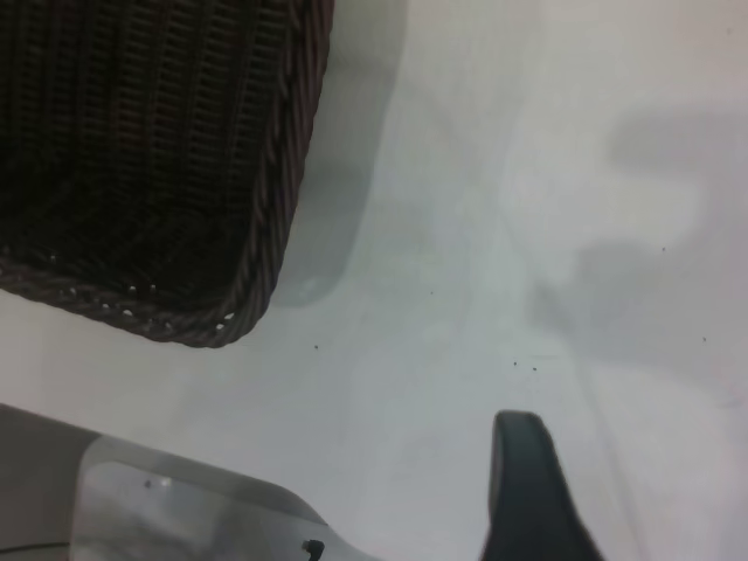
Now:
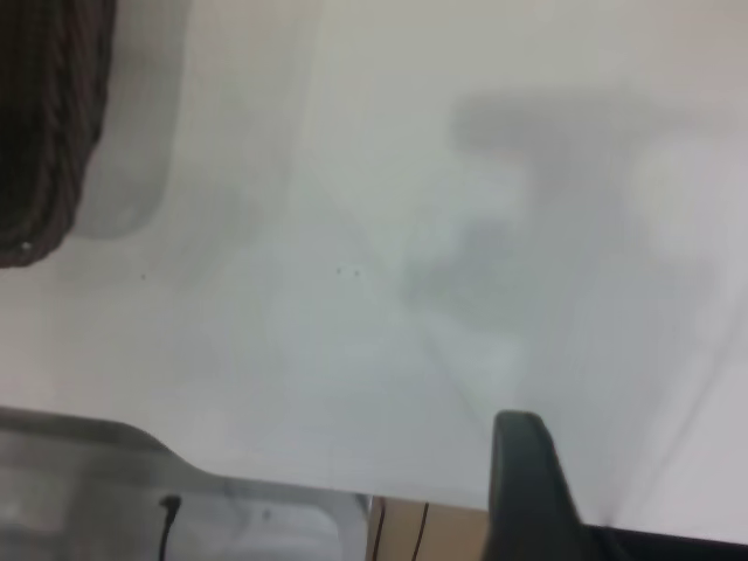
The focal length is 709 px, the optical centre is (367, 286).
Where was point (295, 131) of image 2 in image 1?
[491, 217]
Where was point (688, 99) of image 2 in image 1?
out of view
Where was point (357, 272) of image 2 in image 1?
[542, 372]
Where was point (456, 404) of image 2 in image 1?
[640, 532]
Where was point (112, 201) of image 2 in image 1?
[300, 270]
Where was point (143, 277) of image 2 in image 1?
[319, 347]
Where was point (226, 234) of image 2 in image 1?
[406, 314]
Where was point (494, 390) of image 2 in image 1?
[689, 524]
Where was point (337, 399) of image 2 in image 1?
hidden
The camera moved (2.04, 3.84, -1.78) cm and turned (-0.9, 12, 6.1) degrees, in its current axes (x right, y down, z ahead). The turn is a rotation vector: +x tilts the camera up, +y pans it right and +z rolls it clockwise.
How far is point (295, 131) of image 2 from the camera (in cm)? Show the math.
In image 1: (491, 217)
Lens distortion: small
Corrected for the turn = (491, 217) rotated by (0.9, -12, -6.1) degrees = (333, 202)
Shift in y = 202 - 131 = 71 px
Pixels from centre = 202 - 286 = -84 px
Depth = (focal length * move down - pixels from centre * move ahead) / shift = (709 * 3.84 - (-84) * (-1.78)) / 71 = (2722.56 - 149.52) / 71 = 2573.04 / 71 = 36.2 cm
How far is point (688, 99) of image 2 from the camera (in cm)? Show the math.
In image 1: out of view, so can't triangulate
Depth ~ 35.4 cm
